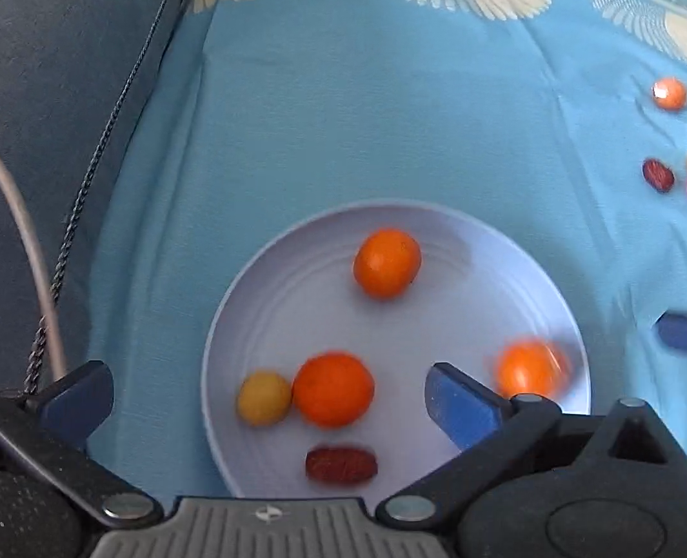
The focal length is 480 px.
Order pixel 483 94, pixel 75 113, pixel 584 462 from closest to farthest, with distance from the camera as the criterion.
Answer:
pixel 584 462 → pixel 75 113 → pixel 483 94

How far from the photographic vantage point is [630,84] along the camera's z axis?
0.401 m

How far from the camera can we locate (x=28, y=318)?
7.08 inches

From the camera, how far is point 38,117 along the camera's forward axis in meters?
0.194

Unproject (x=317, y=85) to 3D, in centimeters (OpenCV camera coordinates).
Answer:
(-1.7, -14.9, 35.1)

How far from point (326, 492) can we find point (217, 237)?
0.151m

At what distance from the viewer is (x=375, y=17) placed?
0.410 meters

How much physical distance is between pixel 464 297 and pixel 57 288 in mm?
219

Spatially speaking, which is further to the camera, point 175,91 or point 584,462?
point 175,91

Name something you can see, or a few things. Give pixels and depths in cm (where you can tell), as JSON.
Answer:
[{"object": "blurred orange", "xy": [531, 368], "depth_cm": 22.2}, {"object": "charging cable", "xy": [15, 206]}, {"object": "dark date", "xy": [341, 464], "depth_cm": 20.9}, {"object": "yellow fruit", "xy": [264, 397], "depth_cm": 21.7}, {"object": "pale blue plate", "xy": [480, 284], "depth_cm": 27.3}]

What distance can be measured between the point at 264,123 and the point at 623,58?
40.4cm

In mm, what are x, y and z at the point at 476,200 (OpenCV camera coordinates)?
(91, -52, 316)

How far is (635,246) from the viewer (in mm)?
309

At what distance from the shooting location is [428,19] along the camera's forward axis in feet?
1.360

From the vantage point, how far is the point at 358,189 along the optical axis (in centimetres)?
30.6

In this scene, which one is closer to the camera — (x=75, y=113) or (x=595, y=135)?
(x=75, y=113)

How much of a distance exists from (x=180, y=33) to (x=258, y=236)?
255 millimetres

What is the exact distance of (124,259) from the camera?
0.252m
